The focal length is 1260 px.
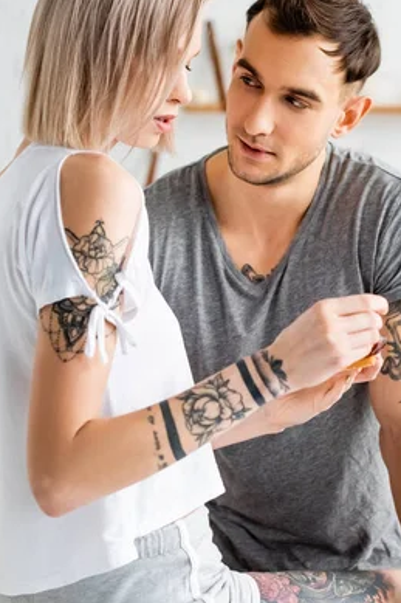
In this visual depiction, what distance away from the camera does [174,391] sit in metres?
1.55

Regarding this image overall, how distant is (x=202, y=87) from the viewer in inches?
156

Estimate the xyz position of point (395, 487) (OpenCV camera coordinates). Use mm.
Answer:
(314, 299, 2016)

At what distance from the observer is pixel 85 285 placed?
1360 millimetres

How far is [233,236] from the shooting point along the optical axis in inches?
83.8

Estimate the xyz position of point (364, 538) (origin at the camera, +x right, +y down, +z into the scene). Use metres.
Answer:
(0.27, 0.39, 2.06)

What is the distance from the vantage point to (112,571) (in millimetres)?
1505

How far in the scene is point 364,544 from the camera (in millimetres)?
2060

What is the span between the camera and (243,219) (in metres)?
2.13

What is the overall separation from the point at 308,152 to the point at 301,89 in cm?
11

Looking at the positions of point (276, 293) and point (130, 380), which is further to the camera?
point (276, 293)

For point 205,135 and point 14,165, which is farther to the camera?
point 205,135

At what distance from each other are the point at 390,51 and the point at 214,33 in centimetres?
55

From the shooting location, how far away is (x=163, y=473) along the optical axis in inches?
60.4

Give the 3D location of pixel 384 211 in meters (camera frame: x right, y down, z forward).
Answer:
(0.30, -0.15, 2.03)

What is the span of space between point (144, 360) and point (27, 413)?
6.0 inches

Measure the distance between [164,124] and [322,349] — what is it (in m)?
0.43

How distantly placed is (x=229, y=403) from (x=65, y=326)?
0.22m

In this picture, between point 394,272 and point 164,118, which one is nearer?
point 164,118

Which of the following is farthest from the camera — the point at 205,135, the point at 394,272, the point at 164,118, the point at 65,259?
the point at 205,135

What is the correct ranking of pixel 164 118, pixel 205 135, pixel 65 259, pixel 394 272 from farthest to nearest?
pixel 205 135, pixel 394 272, pixel 164 118, pixel 65 259

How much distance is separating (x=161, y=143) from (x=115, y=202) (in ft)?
1.44

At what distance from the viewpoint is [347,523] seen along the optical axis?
6.80 feet
